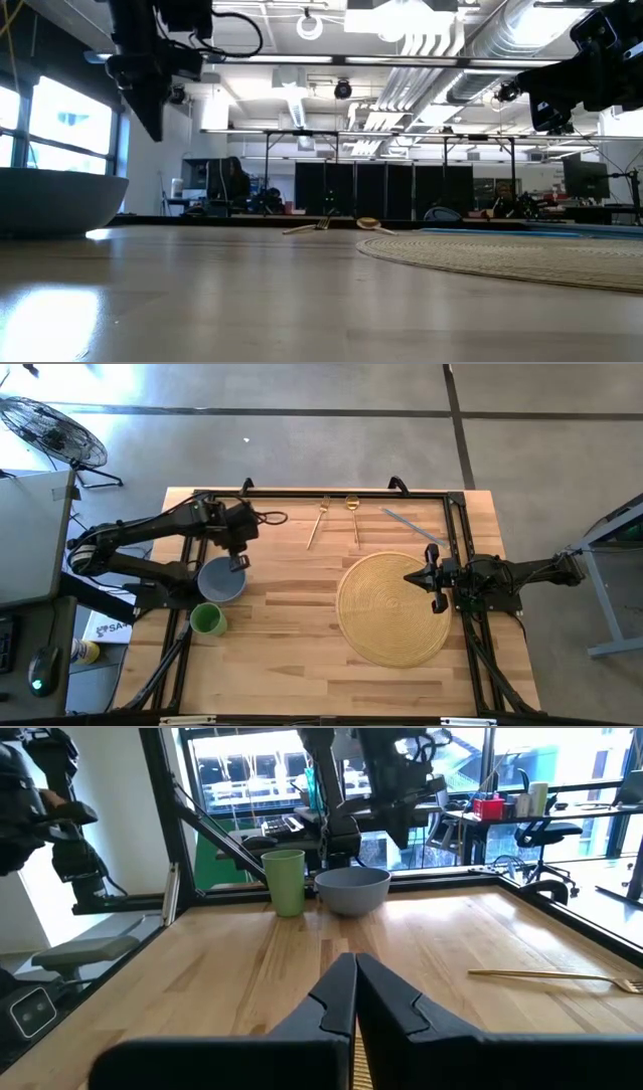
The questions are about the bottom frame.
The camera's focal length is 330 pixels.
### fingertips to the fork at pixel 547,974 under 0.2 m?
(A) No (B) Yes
A

